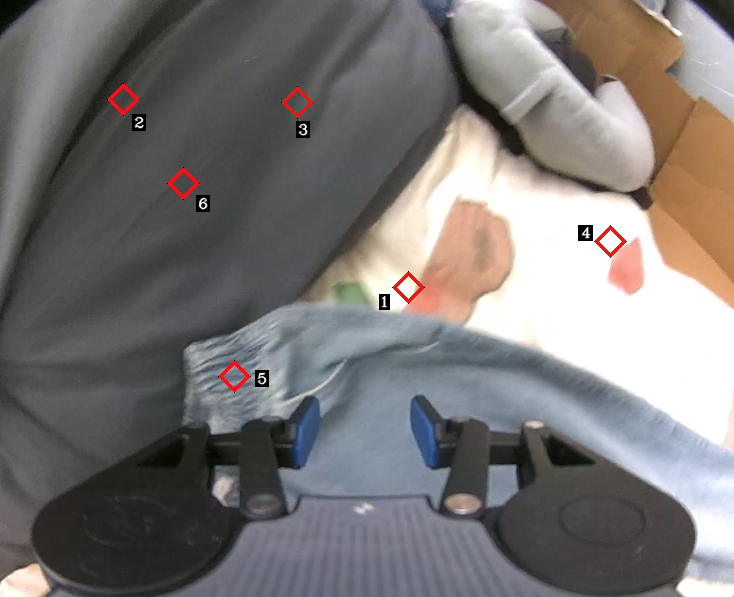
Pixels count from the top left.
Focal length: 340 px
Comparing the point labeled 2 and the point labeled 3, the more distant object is the point labeled 3.
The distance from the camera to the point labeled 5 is 0.225 m.
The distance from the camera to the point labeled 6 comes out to 0.173 m.
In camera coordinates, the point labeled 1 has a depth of 0.318 m.
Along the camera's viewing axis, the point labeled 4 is 0.272 m out.
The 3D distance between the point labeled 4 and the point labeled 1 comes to 0.216 m.
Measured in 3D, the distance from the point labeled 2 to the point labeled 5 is 0.195 m.
